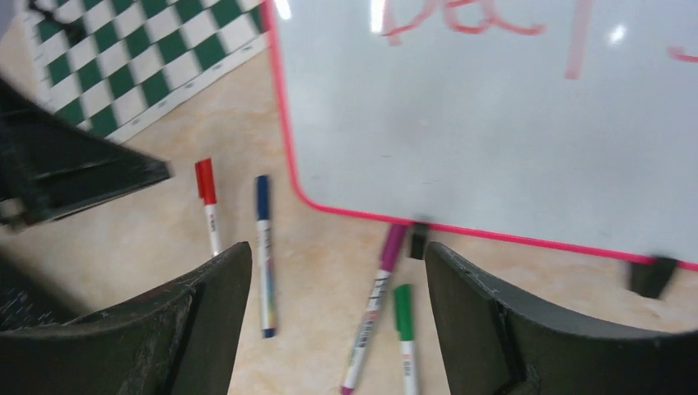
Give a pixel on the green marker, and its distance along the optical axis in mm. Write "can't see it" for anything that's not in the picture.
(403, 317), 269 millimetres
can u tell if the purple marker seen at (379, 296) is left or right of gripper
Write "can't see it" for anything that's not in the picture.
Right.
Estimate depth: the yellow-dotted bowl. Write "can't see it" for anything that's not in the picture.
can't see it
